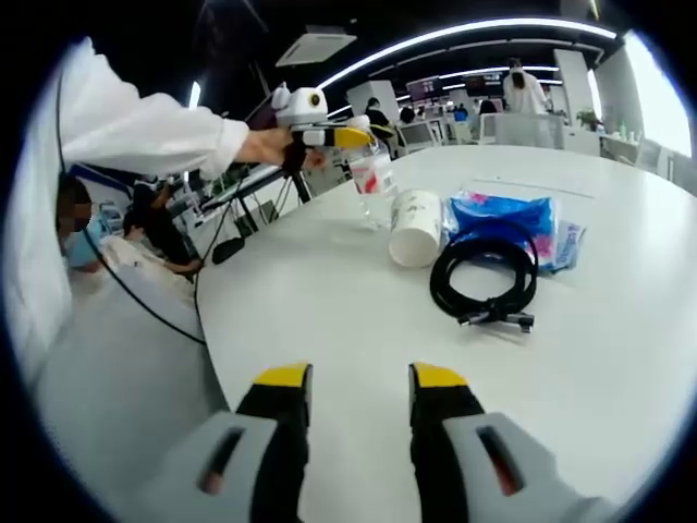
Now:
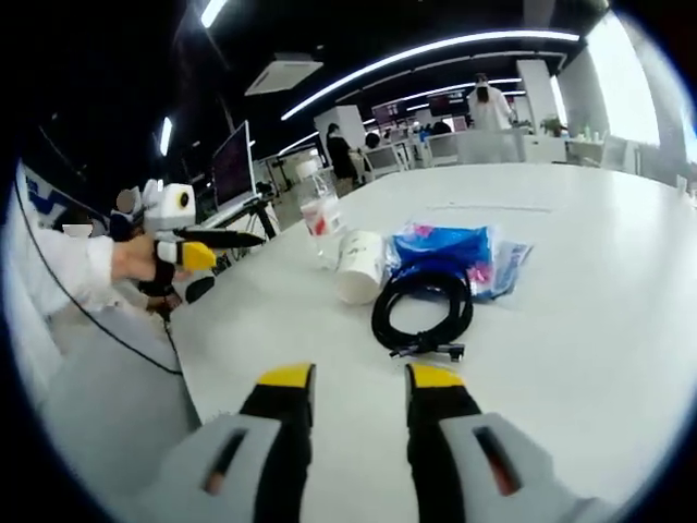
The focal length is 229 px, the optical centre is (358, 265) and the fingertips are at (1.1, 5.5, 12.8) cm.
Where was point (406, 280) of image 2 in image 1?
[465, 246]
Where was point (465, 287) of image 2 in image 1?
[531, 256]
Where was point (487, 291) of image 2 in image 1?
[548, 264]
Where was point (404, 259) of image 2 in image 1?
[462, 224]
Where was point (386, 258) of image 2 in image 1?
[443, 221]
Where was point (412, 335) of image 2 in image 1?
[481, 301]
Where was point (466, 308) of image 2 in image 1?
[532, 279]
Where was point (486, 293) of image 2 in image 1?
[547, 266]
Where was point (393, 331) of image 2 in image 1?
[459, 297]
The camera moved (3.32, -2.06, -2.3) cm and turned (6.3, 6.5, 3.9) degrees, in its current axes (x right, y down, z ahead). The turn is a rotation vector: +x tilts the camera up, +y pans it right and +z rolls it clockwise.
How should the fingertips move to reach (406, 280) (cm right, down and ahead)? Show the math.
Same point in image 1: (465, 246)
Lens distortion: too large to triangulate
Estimated depth ≈ 25.8 cm
Right of the camera ≈ 5.6 cm
Down from the camera ≈ 1.8 cm
From the fingertips = (right, down, depth) − fingertips = (5.6, 1.8, 25.8) − (1.1, 5.5, 12.8) = (4.5, -3.7, 13.0) cm
Would the fingertips close on that exact spot? no
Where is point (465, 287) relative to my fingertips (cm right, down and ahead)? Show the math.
Same point in image 1: (531, 256)
Lens distortion: too large to triangulate
Estimated depth ≈ 21.4 cm
Right of the camera ≈ 10.9 cm
Down from the camera ≈ 2.2 cm
From the fingertips = (right, down, depth) − fingertips = (10.9, 2.2, 21.4) − (1.1, 5.5, 12.8) = (9.8, -3.3, 8.6) cm
Would the fingertips close on that exact spot? no
